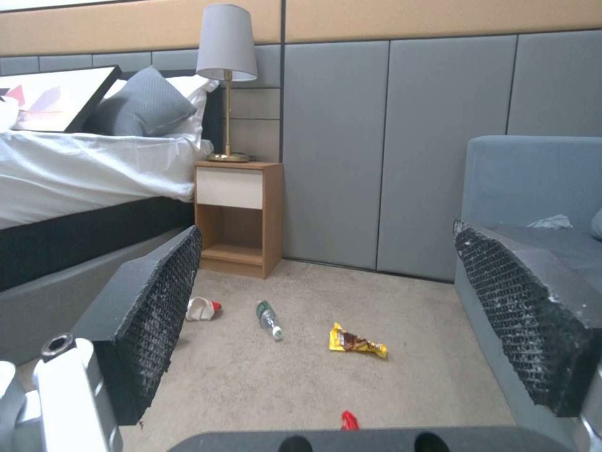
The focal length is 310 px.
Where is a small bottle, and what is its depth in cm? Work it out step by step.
Position in the image: (268, 317)
Edges: (259, 303), (278, 341)
Size in the image = sqrt((278 - 259)^2 + (341 - 303)^2) = 42 px
True size: about 14.3 cm
Distance = focal length * true size / size in the image = 310 * 14.3 / 42 = 105.5 cm
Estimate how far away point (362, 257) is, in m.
1.62
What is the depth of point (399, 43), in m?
1.48
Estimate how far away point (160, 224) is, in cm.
134.0
